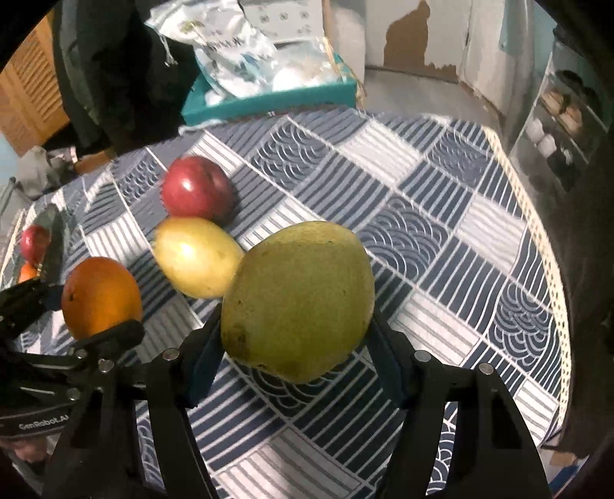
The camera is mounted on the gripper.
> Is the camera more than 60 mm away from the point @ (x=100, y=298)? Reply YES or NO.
YES.
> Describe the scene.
Several fruits sit on or above a table covered with a navy and white patterned cloth, and black gripper fingers reach in from the bottom edge. Behind the table are a teal box with plastic bags, dark clothing and a shoe rack.
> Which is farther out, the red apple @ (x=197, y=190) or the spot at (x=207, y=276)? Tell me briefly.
The red apple @ (x=197, y=190), I'd say.
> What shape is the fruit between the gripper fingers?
It is rounded, like a slightly uneven ball.
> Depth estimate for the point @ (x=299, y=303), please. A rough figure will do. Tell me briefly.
Roughly 78 mm from the viewpoint.
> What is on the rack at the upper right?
There are shoes on the rack.
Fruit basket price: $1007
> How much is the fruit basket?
The fruit basket is $1007.
